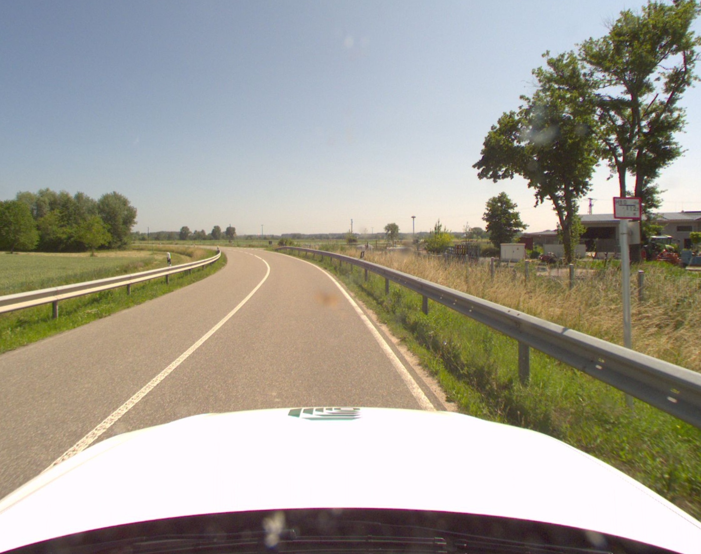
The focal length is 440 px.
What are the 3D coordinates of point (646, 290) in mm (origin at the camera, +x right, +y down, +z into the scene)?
(6588, 261, 10502)

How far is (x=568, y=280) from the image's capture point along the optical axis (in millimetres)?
12585

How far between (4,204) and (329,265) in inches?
3084

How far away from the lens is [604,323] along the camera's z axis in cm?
778

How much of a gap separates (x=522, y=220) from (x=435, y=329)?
193 ft

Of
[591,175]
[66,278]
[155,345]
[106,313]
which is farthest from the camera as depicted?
[591,175]

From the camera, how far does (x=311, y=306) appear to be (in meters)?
10.5

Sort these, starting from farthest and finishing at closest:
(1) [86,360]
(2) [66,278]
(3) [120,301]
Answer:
(2) [66,278] > (3) [120,301] > (1) [86,360]

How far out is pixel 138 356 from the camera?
6223 millimetres

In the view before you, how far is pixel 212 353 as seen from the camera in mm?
6365

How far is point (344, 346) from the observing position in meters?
6.49

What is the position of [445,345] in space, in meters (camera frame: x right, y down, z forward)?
(1.23, 0.89, 6.11)

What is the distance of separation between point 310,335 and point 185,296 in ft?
25.4

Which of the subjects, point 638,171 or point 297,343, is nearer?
point 297,343

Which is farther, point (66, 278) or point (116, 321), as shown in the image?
point (66, 278)

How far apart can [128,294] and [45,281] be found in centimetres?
1291

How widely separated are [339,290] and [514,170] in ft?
113

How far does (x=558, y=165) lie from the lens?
37524 millimetres

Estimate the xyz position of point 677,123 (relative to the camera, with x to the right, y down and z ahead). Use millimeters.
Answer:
(20945, -9817, 29425)

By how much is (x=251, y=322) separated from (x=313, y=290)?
559cm

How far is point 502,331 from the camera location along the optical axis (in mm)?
5067

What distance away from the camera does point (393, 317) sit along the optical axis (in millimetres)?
8766
